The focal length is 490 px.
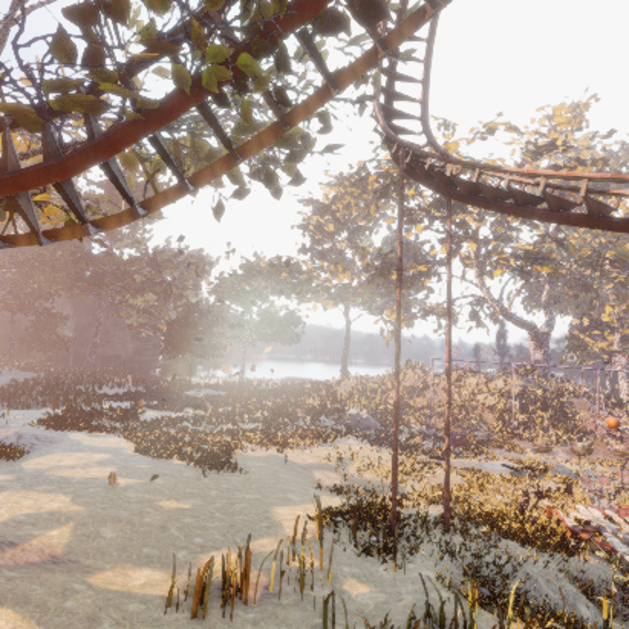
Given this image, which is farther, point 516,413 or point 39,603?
point 516,413

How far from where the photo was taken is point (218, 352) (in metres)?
54.1

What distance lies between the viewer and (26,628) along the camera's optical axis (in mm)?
8249

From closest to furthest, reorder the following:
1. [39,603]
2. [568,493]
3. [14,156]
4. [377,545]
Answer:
[14,156] < [39,603] < [377,545] < [568,493]

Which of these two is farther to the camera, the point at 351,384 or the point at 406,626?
the point at 351,384

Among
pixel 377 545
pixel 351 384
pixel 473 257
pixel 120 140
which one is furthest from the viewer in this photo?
pixel 351 384

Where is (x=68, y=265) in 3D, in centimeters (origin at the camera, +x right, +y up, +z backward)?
(-2973, 594, -5562)

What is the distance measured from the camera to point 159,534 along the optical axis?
13546 mm

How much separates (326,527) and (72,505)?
7.72 metres

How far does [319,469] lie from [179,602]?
45.7 ft

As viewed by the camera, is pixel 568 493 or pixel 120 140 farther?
pixel 568 493

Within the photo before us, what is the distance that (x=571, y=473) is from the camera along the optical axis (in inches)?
1168

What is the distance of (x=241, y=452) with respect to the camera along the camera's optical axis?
24393 mm

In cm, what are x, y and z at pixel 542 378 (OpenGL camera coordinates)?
(2237, -611, -5251)

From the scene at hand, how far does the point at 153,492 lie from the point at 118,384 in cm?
3360

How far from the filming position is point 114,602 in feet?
32.4

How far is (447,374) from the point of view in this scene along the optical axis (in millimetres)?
16385

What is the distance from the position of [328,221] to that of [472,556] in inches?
2391

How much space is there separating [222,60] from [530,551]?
1584 cm

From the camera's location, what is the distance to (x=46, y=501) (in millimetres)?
14901

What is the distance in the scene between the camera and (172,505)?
15.8 meters

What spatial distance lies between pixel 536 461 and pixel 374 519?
20504 mm

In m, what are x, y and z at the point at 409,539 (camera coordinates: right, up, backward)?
(2.41, -5.92, -14.00)
